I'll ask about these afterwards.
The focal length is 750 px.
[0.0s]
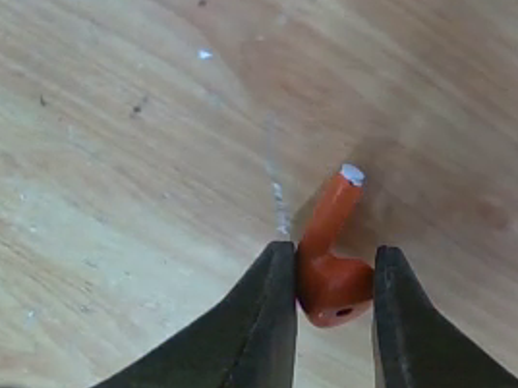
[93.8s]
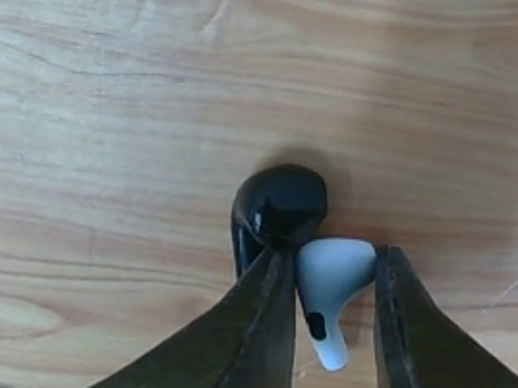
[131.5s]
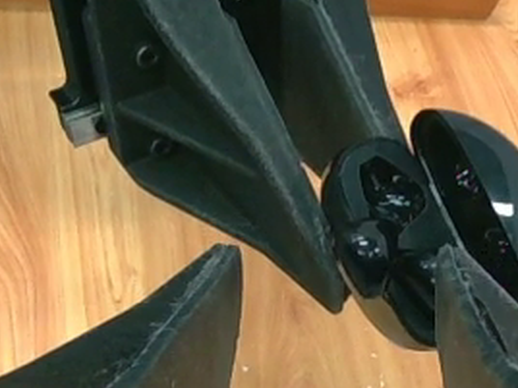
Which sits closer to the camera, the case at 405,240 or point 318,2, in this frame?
case at 405,240
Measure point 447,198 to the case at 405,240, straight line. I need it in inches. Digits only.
0.5
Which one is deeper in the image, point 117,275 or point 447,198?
point 117,275
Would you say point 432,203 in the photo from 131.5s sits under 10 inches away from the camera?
yes
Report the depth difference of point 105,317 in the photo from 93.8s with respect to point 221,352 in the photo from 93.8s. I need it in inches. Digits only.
3.0
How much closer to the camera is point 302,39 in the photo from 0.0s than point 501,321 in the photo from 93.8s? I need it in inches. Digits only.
0.8
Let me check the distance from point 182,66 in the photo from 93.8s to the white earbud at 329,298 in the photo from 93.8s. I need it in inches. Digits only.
2.1
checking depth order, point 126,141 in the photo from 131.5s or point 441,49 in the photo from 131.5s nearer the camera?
point 126,141 in the photo from 131.5s
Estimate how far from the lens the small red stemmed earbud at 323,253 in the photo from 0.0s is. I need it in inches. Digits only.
5.9
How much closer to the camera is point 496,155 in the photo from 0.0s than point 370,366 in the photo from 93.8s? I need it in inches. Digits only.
1.0
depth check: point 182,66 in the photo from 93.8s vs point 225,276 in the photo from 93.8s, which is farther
point 225,276 in the photo from 93.8s
